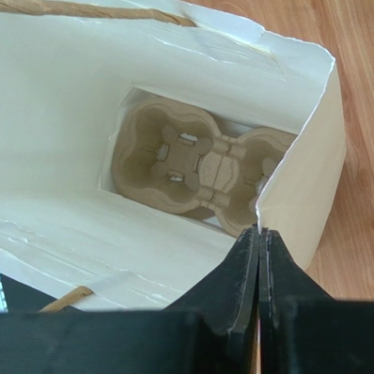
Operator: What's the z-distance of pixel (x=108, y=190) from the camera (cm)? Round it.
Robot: around 43 centimeters
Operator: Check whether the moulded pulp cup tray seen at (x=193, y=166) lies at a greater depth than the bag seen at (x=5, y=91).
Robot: yes
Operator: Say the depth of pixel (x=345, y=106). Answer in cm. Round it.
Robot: around 40 centimeters
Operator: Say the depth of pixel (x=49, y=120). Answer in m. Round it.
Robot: around 0.35 meters
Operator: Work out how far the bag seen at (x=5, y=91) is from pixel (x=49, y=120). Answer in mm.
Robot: around 46 millimeters
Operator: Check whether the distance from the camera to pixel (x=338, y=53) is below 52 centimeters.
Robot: yes
